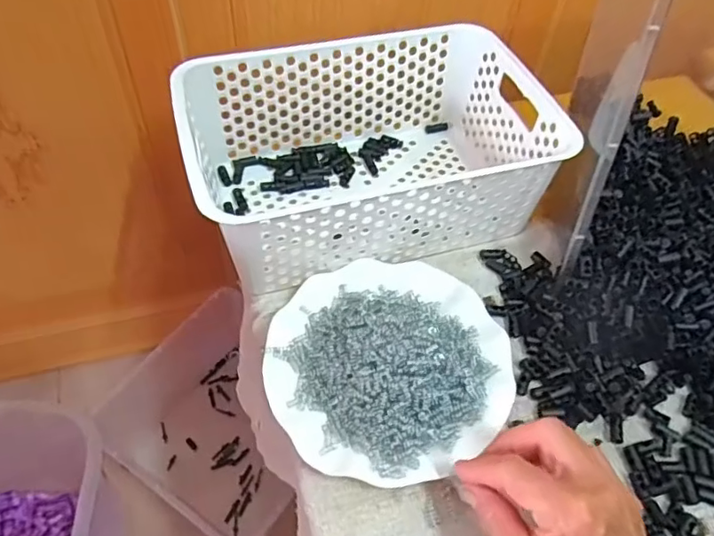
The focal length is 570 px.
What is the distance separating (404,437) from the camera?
1.271 feet

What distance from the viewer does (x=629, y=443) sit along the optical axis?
41.3cm

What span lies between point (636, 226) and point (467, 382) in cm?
20.5

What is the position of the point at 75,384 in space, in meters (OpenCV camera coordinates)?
(-0.485, 0.201, 0.972)

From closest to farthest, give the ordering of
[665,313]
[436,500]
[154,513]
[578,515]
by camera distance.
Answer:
[578,515] → [436,500] → [665,313] → [154,513]

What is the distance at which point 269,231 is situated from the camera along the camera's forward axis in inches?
16.08

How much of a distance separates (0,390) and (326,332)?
2.534 feet

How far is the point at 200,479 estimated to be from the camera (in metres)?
0.864

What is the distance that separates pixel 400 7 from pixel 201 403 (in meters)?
0.674

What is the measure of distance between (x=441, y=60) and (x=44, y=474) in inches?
31.85

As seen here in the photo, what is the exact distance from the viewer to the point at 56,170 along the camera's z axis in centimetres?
65.8

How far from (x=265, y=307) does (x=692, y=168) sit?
0.419 meters

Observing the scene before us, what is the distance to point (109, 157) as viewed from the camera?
2.196ft

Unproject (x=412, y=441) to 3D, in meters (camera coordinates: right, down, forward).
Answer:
(0.038, 0.119, 0.387)

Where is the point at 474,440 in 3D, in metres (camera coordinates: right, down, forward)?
(0.081, 0.119, 0.391)

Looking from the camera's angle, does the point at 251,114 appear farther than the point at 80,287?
No

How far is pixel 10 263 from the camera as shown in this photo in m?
0.734

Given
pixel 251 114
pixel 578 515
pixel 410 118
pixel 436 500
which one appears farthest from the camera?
pixel 410 118

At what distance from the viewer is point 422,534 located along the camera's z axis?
0.373 m

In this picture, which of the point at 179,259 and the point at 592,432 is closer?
the point at 592,432

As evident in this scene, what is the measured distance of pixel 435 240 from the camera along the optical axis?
0.501 meters

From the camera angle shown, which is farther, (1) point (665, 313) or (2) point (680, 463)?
(1) point (665, 313)

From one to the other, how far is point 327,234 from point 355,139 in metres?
0.197
